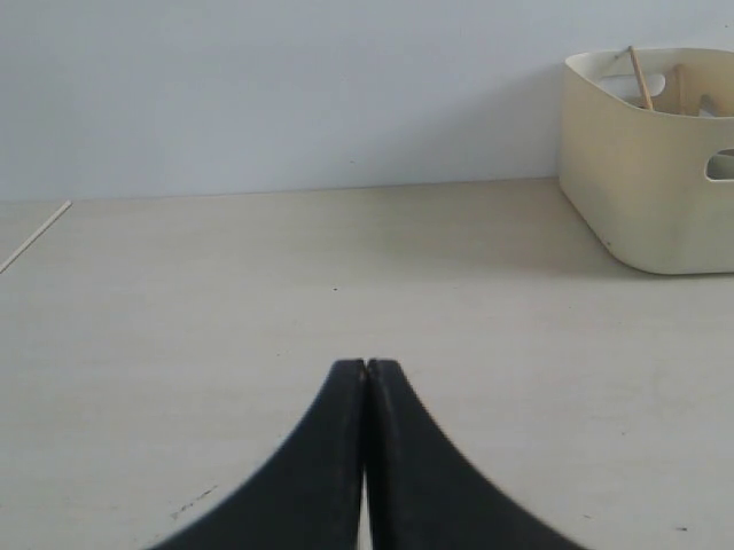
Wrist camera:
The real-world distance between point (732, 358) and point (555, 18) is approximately 390 millimeters.
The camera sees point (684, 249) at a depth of 472 millimeters.
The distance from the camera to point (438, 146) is 689 millimeters.
